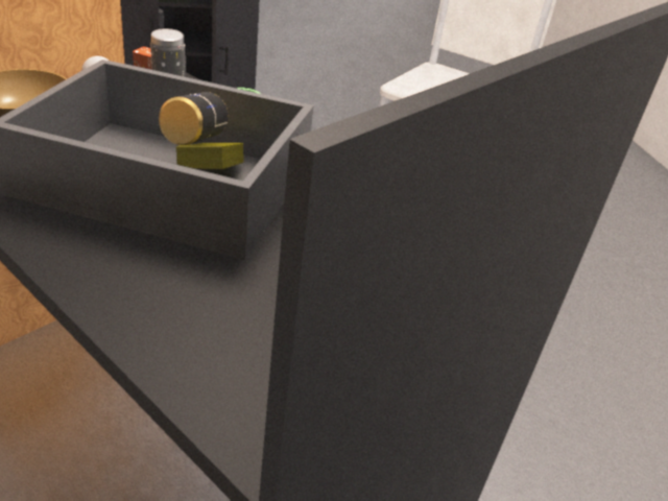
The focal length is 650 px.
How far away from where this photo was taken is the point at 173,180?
891 millimetres

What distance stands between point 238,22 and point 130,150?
4.782 feet

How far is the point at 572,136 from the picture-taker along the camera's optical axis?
0.681 m

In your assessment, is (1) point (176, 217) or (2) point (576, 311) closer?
(1) point (176, 217)

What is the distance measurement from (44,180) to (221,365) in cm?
42.6

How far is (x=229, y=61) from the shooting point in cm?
245.2

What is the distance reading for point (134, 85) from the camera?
116.0 cm

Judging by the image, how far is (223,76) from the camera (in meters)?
2.447

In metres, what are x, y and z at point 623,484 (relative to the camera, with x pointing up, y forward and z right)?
(-0.589, 1.668, 0.727)

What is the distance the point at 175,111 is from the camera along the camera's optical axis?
0.994 m

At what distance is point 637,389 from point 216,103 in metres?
1.543

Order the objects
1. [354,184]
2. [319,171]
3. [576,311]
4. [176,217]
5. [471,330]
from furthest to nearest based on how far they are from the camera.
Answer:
[576,311], [176,217], [471,330], [354,184], [319,171]

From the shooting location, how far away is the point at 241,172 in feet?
3.700

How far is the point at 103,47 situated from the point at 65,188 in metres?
0.772

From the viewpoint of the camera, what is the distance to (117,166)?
904 mm

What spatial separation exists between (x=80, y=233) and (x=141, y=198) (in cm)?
10.7

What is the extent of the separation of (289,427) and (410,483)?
0.423 meters

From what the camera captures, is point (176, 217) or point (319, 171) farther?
point (176, 217)

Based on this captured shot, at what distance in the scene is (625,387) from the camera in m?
1.949

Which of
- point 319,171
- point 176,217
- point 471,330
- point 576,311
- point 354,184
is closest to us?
point 319,171

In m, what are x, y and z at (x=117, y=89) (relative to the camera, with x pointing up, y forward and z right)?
(0.293, 1.174, -0.393)

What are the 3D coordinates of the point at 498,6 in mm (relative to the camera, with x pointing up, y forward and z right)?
(896, 2424, 603)
